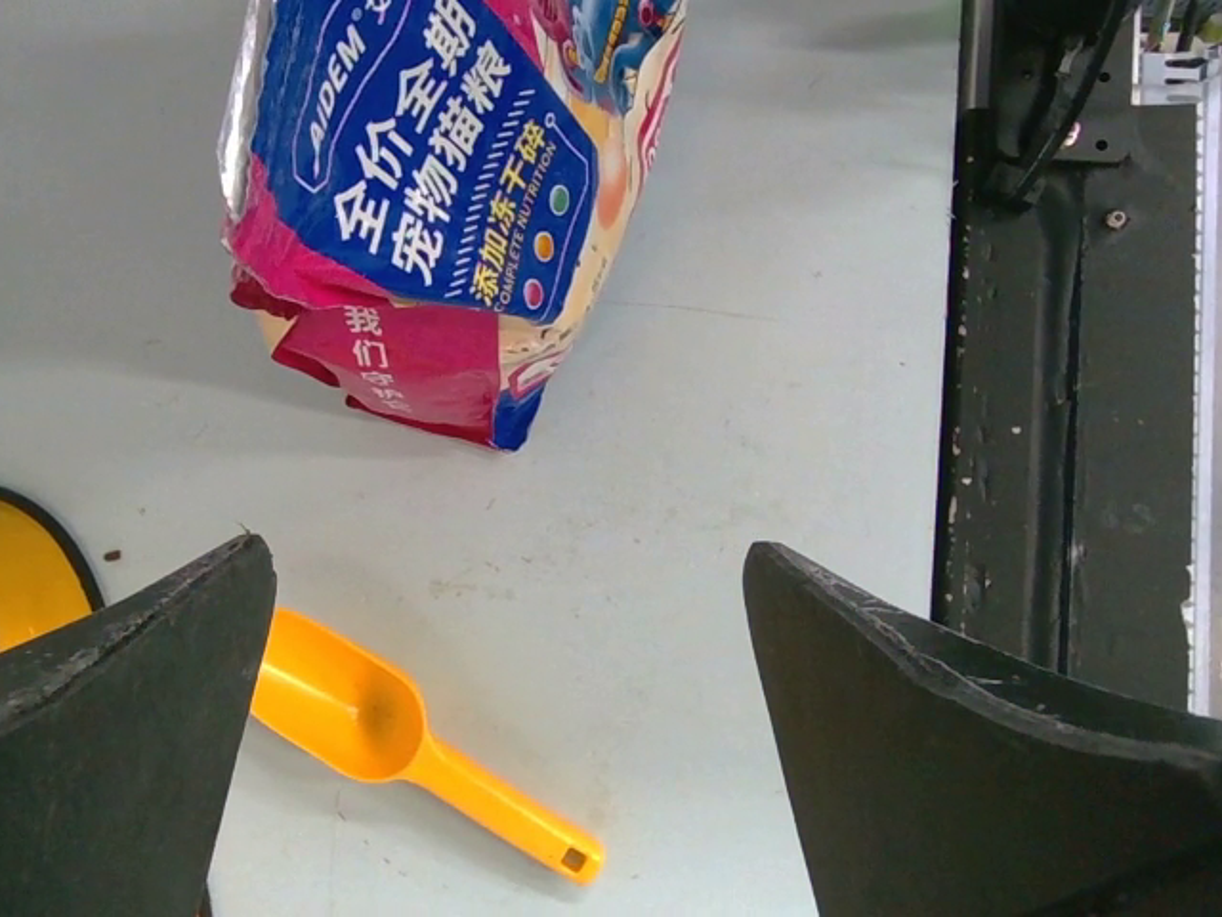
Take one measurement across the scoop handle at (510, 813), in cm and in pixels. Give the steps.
Physical span ≈ 11.1 cm
Endpoints: (417, 755), (598, 869)
Span in pixels = √((598 - 417)² + (869 - 755)²) = 214 px
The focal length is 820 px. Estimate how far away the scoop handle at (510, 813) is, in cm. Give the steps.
Distance from the camera = focal length · physical span / span in pixels = 820 · 11.1 / 214 = 42.5 cm
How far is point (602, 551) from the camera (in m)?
0.461
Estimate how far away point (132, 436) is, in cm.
50.2
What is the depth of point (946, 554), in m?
0.440
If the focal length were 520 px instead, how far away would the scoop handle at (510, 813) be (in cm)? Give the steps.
Distance from the camera = focal length · physical span / span in pixels = 520 · 11.1 / 214 = 27.0 cm
